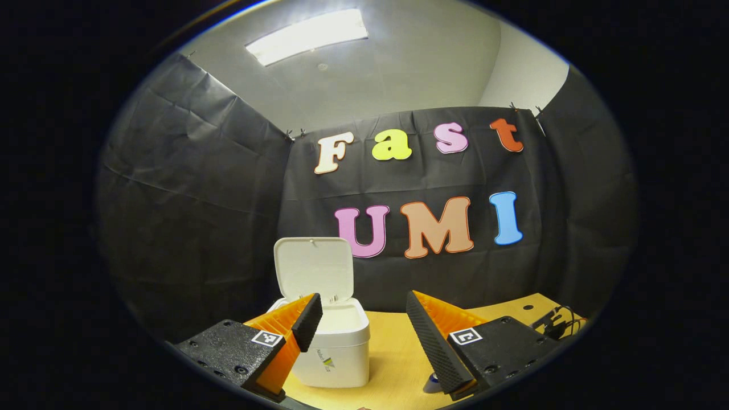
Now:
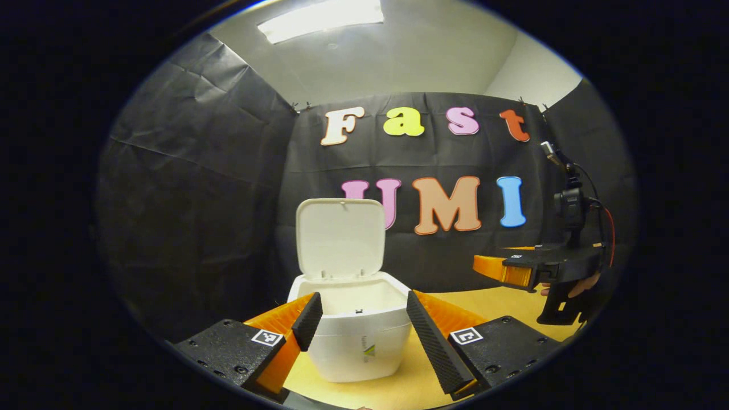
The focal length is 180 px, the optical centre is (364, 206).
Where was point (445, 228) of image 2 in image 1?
[436, 250]
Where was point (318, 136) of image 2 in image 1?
[312, 164]
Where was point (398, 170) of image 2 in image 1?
[387, 196]
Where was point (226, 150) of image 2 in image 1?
[222, 184]
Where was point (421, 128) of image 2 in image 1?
[409, 151]
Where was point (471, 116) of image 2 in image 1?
[460, 131]
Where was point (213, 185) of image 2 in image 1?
[213, 216]
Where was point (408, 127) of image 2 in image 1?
[396, 151]
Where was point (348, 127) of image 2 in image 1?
[339, 154]
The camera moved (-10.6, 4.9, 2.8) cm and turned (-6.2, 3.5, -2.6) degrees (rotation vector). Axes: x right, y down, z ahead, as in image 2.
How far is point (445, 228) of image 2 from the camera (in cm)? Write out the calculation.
In image 1: (436, 250)
Lens distortion: too large to triangulate
Depth by eye ≈ 81.4 cm
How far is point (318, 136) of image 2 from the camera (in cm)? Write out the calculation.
In image 1: (312, 164)
Lens distortion: too large to triangulate
Depth by eye ≈ 102.3 cm
